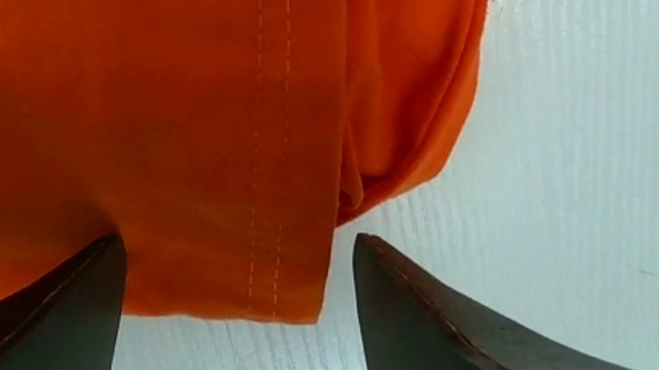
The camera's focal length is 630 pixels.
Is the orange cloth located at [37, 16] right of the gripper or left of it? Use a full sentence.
To center on the orange cloth, the arm must translate left.
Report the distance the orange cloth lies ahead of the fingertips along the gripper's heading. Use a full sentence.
Ignoring sideways offset, the orange cloth is ahead of the fingertips along the gripper's pointing direction by 0.023 m.
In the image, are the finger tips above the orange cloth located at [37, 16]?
No.
